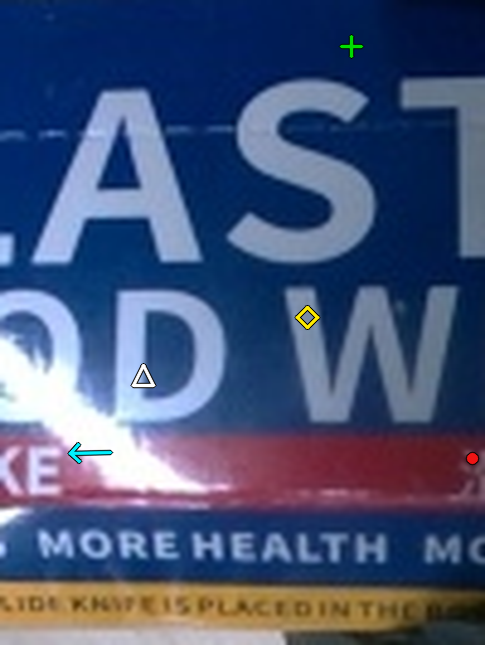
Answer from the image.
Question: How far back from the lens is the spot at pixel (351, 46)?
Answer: Roughly 7cm

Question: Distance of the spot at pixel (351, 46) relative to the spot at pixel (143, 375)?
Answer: Roughly 3cm

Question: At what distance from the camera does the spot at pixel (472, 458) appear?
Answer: Roughly 7cm

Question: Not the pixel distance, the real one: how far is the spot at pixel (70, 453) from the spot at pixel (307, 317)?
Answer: Roughly 2cm

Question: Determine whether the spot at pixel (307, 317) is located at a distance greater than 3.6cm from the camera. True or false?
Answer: True

